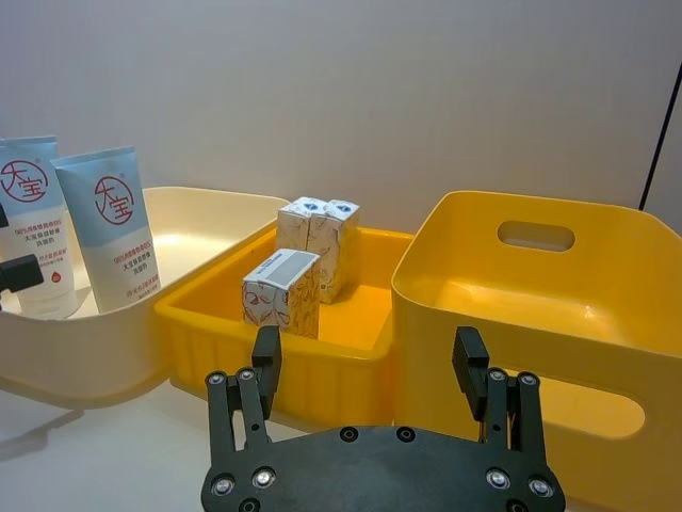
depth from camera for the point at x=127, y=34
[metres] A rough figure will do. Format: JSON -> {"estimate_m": 0.57}
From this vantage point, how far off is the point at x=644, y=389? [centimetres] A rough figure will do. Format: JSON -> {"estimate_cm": 20}
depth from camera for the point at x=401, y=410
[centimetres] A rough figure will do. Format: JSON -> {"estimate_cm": 27}
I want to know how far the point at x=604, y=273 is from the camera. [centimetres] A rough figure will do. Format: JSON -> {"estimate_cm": 45}
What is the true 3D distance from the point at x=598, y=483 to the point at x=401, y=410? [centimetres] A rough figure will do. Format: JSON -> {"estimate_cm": 12}
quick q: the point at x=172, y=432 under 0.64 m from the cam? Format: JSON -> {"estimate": true}
